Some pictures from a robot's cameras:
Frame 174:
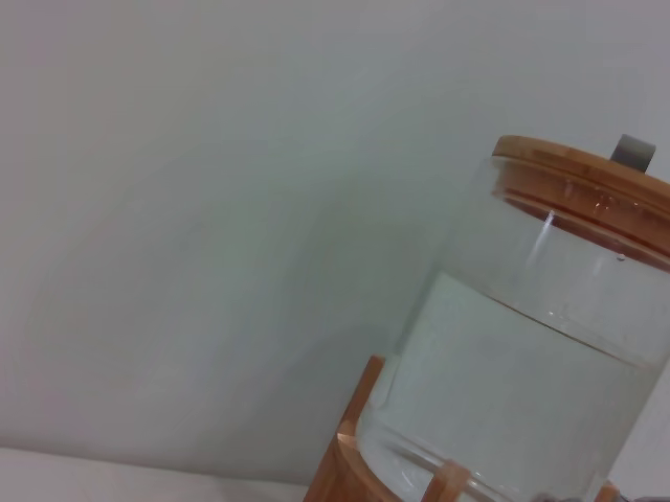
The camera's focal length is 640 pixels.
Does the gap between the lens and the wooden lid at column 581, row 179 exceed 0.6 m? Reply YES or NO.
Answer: NO
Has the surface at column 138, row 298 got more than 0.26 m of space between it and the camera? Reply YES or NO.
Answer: YES
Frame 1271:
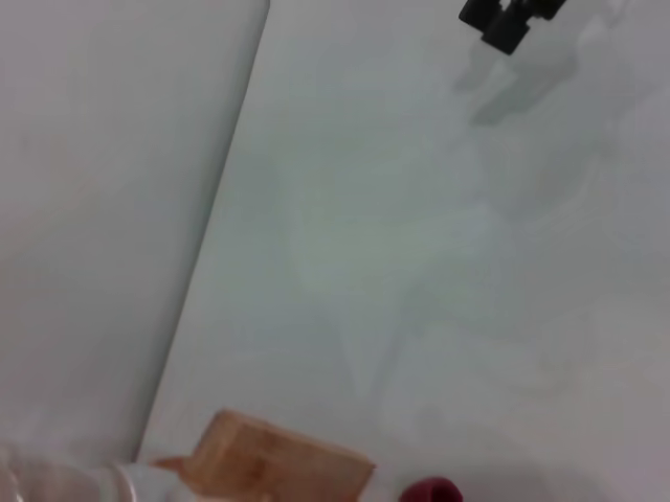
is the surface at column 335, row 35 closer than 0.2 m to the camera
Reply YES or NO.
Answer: NO
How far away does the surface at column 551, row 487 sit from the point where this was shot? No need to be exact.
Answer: approx. 0.32 m
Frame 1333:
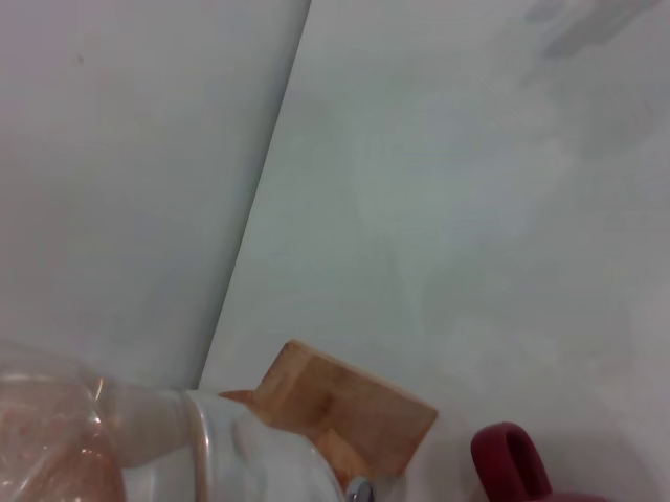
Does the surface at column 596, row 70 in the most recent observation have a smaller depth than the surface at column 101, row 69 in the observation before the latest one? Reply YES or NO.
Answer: YES
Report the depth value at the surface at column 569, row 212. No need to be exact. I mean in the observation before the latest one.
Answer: approx. 0.37 m
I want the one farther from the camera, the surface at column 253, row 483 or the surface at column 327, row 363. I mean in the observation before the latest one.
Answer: the surface at column 327, row 363
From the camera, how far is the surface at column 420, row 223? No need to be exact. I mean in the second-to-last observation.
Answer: approx. 0.42 m
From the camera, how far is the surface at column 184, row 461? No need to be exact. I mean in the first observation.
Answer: approx. 0.50 m
